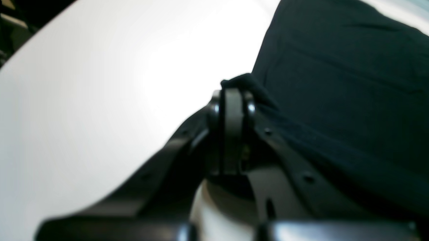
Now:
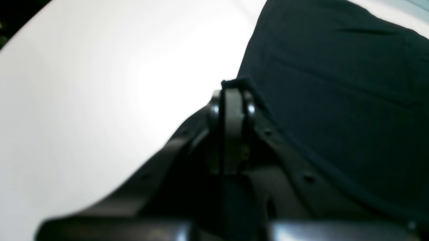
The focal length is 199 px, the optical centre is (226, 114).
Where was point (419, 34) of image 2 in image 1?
[422, 32]
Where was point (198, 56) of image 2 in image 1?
[221, 42]
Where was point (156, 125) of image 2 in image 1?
[187, 96]
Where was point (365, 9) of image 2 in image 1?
[373, 7]
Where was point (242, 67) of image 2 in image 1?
[261, 53]
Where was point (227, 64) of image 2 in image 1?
[247, 49]
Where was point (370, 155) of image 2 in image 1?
[374, 131]
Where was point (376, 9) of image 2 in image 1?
[384, 8]
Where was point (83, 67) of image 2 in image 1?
[123, 46]
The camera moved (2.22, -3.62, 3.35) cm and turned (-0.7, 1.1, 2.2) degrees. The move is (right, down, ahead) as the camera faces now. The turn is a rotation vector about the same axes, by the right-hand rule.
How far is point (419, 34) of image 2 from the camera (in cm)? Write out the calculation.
In image 1: (422, 32)
Lens distortion: too large to triangulate
Depth ≈ 36.2 cm
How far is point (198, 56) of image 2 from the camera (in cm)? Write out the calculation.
In image 1: (221, 42)
Lens distortion: small
Corrected for the turn = (221, 42) rotated by (0.7, -1.1, -2.2) degrees = (214, 39)
Shift in y = 39 - 56 = -17 px
Pixels from centre = 39 - 114 = -75 px
Depth = (focal length × move down - pixels from centre × move ahead) / shift = (199 × (-3.62) - (-75) × 3.35) / (-17) = (-720.38 - (-251.25)) / (-17) = -469.13 / (-17) = 27.6 cm
